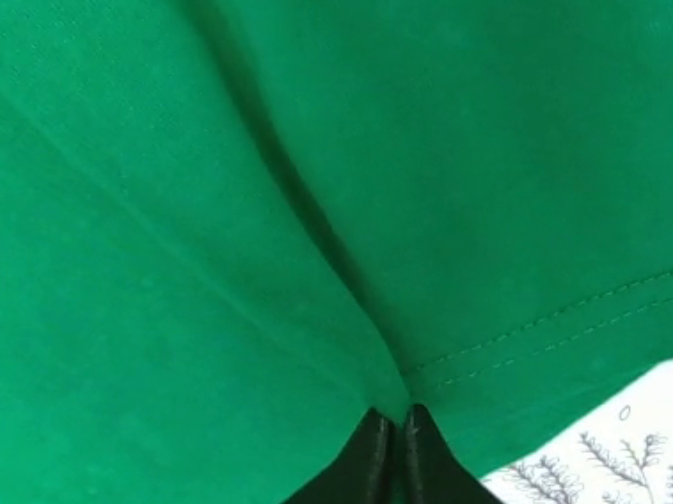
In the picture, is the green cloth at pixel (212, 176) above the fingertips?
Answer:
Yes.
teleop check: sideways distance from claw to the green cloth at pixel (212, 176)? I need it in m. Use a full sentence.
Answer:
The horizontal offset in the image from the tool tip to the green cloth at pixel (212, 176) is 0.032 metres left.
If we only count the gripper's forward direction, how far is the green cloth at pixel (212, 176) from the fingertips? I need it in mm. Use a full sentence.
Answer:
The remaining forward travel before the fingers are even with the green cloth at pixel (212, 176) is 17 millimetres.
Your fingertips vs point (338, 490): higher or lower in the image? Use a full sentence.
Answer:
The fingertips are higher in the image.
